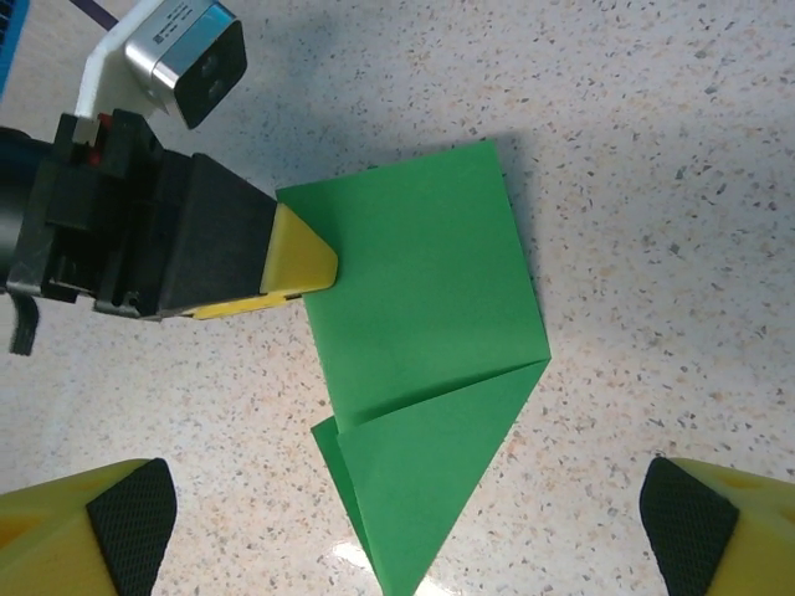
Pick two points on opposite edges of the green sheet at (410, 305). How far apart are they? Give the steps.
Real size ~ 15.4 cm
Edge pixels: (378, 169), (460, 511)
Apparent size = sqrt((460 - 378)**2 + (511 - 169)**2) = 352 px
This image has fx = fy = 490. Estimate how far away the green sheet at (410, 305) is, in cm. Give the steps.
Distance from the camera = focal length * real size / apparent size = 490 * 15.4 / 352 = 21.4 cm
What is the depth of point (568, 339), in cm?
20.6
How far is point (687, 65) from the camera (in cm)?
20.3
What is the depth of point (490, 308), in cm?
21.3
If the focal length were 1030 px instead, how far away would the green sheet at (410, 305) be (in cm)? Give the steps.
Distance from the camera = focal length * real size / apparent size = 1030 * 15.4 / 352 = 45.1 cm
